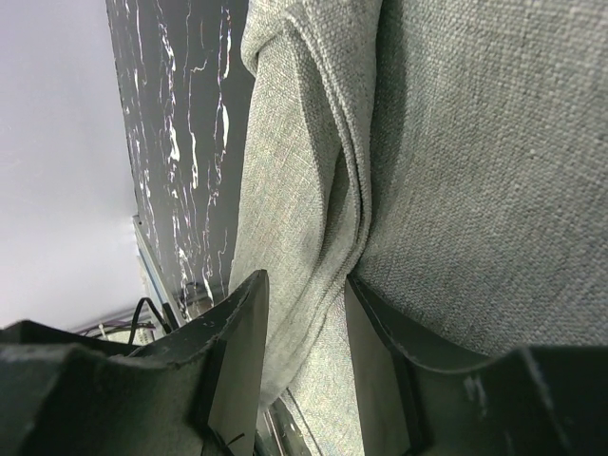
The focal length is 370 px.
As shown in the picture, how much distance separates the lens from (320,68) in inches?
3.83

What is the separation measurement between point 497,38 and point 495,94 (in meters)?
0.012

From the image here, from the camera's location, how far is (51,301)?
30.07 inches

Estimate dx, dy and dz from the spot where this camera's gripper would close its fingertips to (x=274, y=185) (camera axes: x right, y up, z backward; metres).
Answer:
(-0.012, 0.038, -0.004)

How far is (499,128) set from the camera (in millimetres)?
85

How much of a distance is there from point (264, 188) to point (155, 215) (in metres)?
0.397

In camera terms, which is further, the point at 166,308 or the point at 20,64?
the point at 166,308

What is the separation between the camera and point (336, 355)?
17.2cm

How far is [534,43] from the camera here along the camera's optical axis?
0.245ft

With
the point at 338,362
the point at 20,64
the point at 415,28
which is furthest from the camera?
the point at 20,64

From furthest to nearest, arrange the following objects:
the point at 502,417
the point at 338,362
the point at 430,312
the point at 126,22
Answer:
the point at 126,22 → the point at 338,362 → the point at 430,312 → the point at 502,417

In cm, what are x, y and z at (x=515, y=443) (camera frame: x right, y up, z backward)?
(1.9, -1.9, -3.3)

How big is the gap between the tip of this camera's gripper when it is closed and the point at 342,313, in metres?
0.024

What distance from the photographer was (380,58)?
10.7 centimetres

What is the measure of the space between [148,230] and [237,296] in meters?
0.534

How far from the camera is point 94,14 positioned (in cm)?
47.4

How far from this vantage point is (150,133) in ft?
1.339

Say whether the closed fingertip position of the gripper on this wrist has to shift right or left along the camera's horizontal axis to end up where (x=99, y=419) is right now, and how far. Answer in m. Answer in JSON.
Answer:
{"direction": "left", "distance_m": 0.019}

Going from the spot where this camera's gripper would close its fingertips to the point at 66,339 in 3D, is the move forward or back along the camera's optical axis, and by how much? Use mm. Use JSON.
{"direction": "forward", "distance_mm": 59}

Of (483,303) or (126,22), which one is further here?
(126,22)

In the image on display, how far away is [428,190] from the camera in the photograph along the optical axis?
105 millimetres

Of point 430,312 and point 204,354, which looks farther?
point 430,312

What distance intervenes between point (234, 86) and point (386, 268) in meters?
0.137

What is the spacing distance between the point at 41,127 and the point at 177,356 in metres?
0.619

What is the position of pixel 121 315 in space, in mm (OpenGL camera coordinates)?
(-449, -202, -889)

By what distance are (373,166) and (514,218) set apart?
0.047m

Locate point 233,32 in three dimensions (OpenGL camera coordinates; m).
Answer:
(-0.038, 0.102, -0.189)
